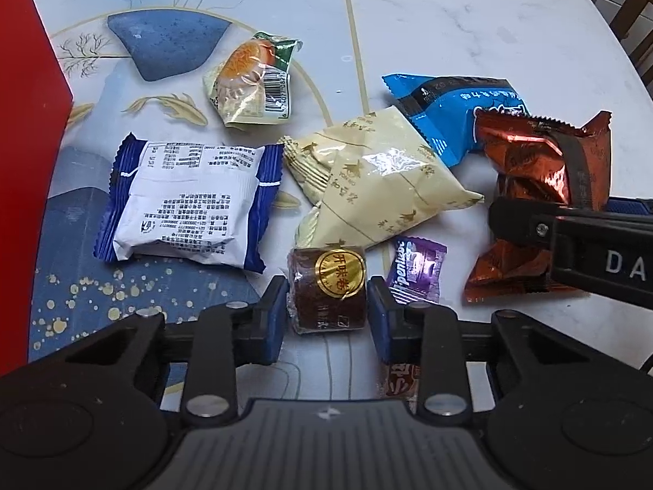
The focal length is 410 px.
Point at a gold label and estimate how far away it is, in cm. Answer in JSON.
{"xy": [328, 290], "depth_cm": 14.6}
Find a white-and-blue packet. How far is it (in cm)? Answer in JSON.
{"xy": [190, 201], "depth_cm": 16.7}
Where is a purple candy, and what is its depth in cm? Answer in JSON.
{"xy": [415, 270], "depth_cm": 17.7}
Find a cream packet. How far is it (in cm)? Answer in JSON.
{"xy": [369, 174], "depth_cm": 16.8}
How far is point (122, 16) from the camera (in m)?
0.24
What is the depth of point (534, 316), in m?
0.18
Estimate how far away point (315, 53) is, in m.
0.25
